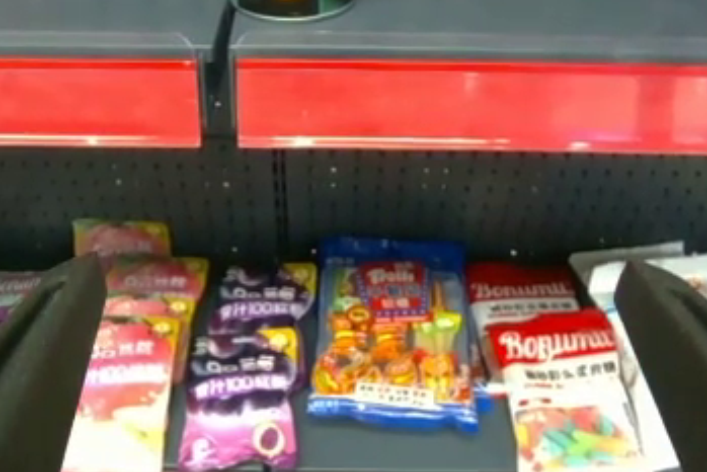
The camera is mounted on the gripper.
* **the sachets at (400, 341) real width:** 14.8 cm.
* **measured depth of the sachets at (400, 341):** 64.6 cm.
